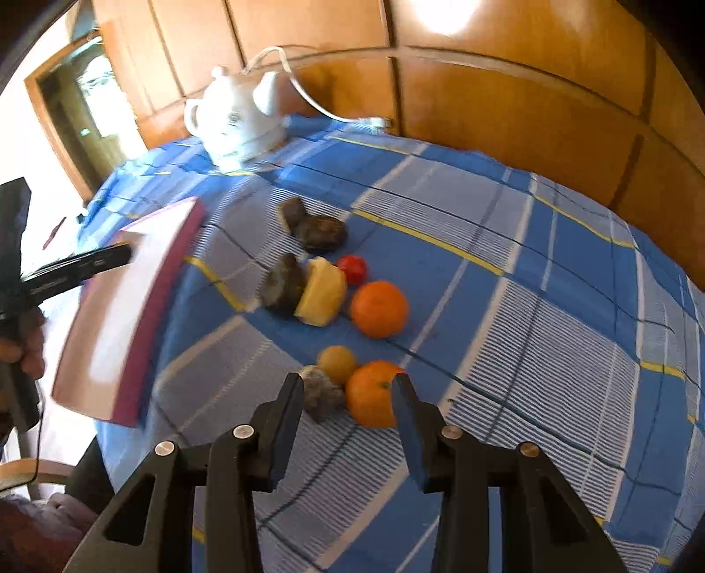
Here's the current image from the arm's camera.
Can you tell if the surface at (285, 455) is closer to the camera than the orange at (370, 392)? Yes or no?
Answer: yes
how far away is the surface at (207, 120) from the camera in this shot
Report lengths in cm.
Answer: 33.1
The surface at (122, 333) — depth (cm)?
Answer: 23.2
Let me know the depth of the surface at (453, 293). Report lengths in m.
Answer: 0.210
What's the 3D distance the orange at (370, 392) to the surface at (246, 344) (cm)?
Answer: 11.5
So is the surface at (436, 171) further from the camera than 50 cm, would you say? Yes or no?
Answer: no
